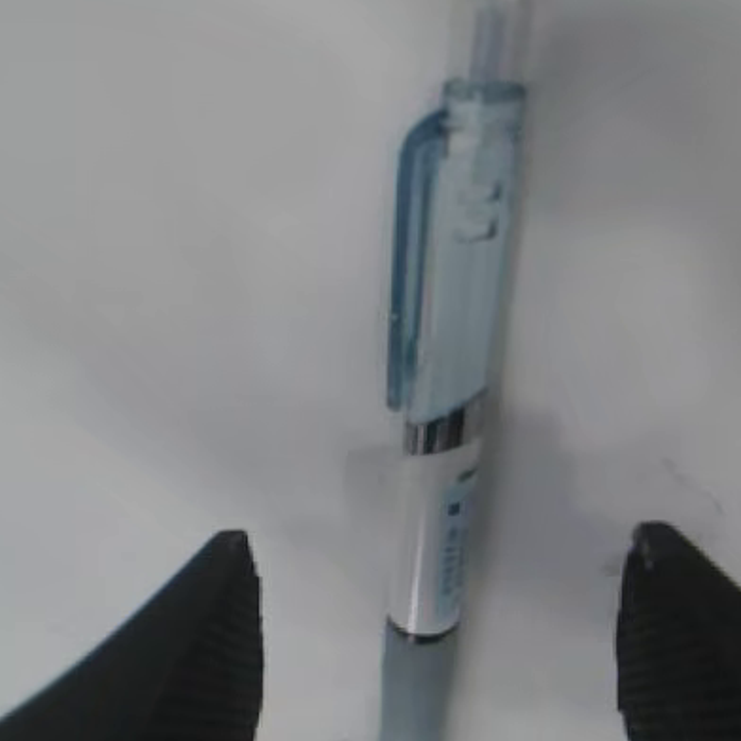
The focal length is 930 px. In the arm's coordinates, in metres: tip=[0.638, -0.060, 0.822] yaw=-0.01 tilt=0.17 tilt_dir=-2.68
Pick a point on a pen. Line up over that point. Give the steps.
Pen: pixel (458, 176)
Going straight down, the gripper lands at: (449, 468)
Offset right in the picture: about 0.000 m
Offset up in the picture: about 0.042 m
Picture right, in the arm's axes = (cos(yaw), sin(yaw)) = (cos(-0.01), sin(-0.01)) = (1.000, -0.010)
Picture up, in the arm's axes = (-sin(yaw), cos(yaw)) = (0.010, 1.000)
Move = offset right * picture right + offset up * picture up = 0.000 * (1.000, -0.010) + 0.042 * (0.010, 1.000) = (0.000, 0.042) m
New position = tip + move = (0.638, -0.060) + (0.000, 0.042) = (0.638, -0.018) m
Length of the move = sqrt(0.000^2 + 0.042^2) = 0.042 m
Lined up already (within 0.02 m)? 0.042 >= 0.02, so no
